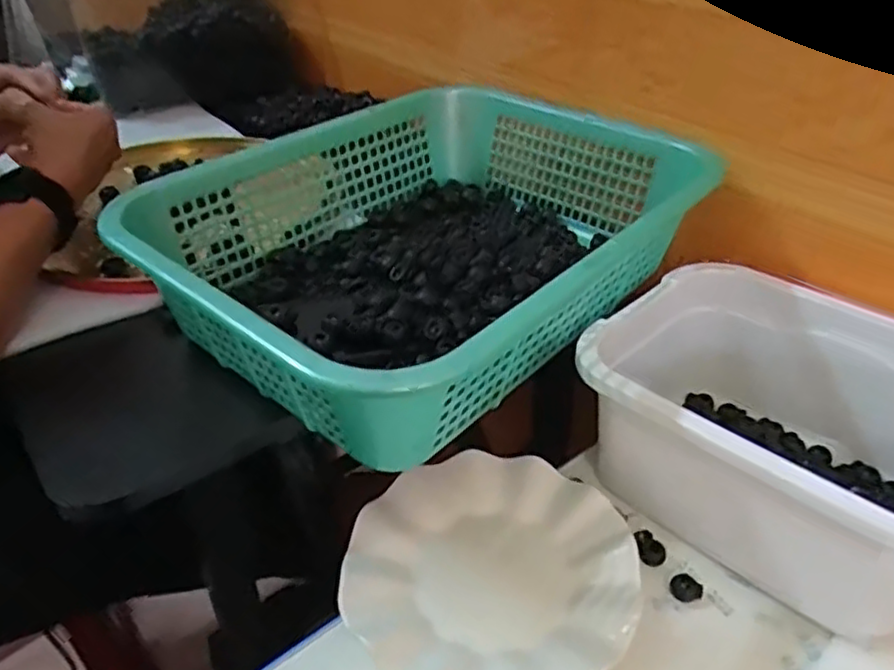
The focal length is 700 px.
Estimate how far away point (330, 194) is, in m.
0.476
